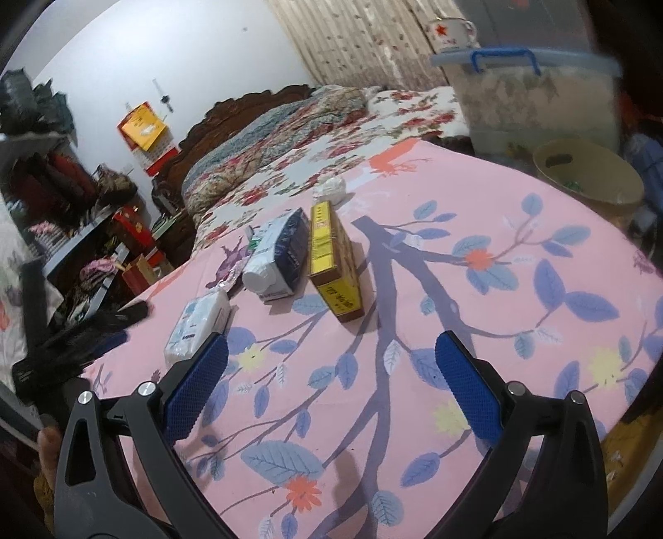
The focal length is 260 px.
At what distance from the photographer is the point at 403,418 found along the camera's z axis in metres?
0.138

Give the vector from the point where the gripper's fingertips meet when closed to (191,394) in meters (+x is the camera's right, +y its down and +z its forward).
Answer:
(-0.051, 0.009, -0.057)

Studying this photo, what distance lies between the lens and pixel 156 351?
313 millimetres

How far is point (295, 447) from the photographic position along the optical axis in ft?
0.486

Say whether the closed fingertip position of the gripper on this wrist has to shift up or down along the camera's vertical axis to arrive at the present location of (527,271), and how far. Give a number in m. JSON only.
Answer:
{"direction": "up", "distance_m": 0.032}

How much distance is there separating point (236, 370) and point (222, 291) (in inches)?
4.24

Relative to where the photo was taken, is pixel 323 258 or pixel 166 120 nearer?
pixel 323 258

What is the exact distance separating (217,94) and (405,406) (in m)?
2.587

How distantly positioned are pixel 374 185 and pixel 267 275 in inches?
10.29

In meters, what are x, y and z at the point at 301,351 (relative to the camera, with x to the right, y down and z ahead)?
(-0.027, 0.075, 0.214)

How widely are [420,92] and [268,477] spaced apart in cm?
169.2

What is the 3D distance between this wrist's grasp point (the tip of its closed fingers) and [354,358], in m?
0.071

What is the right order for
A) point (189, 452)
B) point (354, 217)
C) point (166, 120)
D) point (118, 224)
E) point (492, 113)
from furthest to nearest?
point (166, 120), point (118, 224), point (492, 113), point (354, 217), point (189, 452)

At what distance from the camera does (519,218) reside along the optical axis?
21.1 cm

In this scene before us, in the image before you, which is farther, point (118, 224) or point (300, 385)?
point (118, 224)

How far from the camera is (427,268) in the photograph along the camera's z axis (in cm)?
22.3

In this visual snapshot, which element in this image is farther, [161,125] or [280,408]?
[161,125]

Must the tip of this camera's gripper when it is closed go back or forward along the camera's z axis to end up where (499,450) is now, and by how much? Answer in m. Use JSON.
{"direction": "back", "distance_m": 0.090}

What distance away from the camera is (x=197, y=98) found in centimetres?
172.0

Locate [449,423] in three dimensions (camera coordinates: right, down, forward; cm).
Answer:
(7.2, 9.6, 12.2)

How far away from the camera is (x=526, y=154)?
40.6 centimetres

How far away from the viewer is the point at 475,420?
0.065m

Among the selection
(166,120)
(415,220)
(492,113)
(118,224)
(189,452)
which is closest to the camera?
(189,452)

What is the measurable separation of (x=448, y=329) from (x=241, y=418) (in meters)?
0.185

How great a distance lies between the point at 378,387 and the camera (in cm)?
16.2

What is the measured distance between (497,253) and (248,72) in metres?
2.594

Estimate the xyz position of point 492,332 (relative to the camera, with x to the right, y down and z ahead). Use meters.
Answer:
(0.114, 0.047, 0.151)
